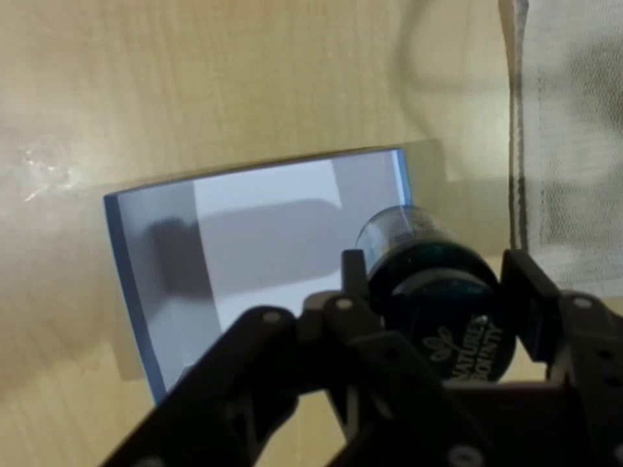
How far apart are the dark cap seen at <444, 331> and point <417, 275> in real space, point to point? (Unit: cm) approximately 1.9 cm
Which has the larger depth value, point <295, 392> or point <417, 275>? point <417, 275>
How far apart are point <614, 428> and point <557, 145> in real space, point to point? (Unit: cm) approximately 26.5 cm
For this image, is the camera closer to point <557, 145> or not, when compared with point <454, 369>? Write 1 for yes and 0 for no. 0
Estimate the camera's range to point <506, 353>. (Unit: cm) approximately 13.9 cm
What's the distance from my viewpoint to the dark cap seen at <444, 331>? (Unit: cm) approximately 13.8 cm
